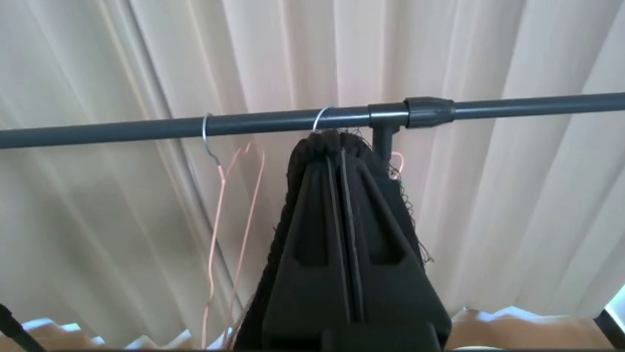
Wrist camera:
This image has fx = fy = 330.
Input: I'm trying to figure out how much farther back the spot at <556, 246> is than the spot at <147, 127>. Any idea?
Output: 693 mm.
Input: Estimate the real-world distance between the spot at <511, 186> and the spot at <147, 127>.
Output: 926 mm.
Input: So how far away from us is the spot at <410, 195> in this picture?
Output: 914 mm.
